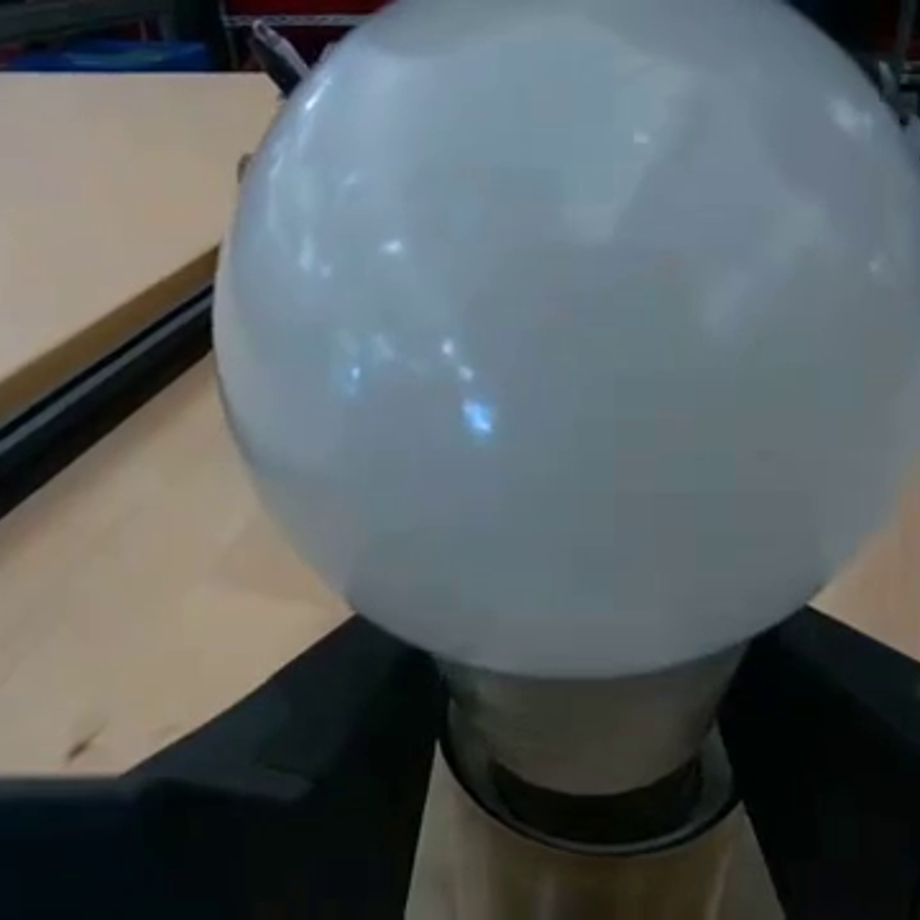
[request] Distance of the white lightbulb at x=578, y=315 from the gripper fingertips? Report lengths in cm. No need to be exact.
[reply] 6 cm.
